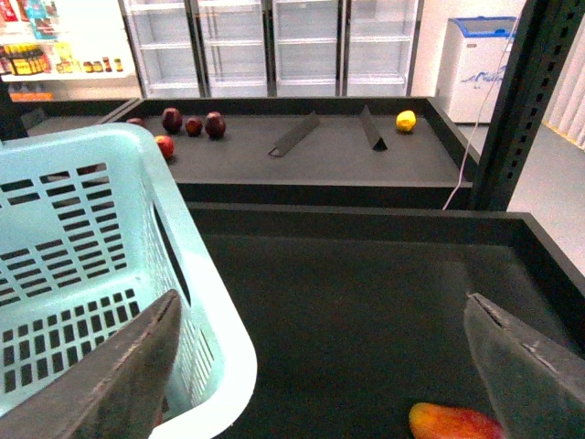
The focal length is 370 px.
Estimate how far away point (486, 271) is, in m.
0.708
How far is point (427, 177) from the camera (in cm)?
102.6
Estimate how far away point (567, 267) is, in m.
0.625
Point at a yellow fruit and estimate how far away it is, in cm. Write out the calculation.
Pixel: (405, 120)
Endpoints: (405, 110), (405, 133)
Size in the image = 133 - 110 = 23 px
Physical size: about 8.6 cm
Distance from the camera = focal length * physical size / size in the image = 370 * 8.6 / 23 = 138.3 cm
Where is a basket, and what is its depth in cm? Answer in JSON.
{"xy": [91, 255], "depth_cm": 40.5}
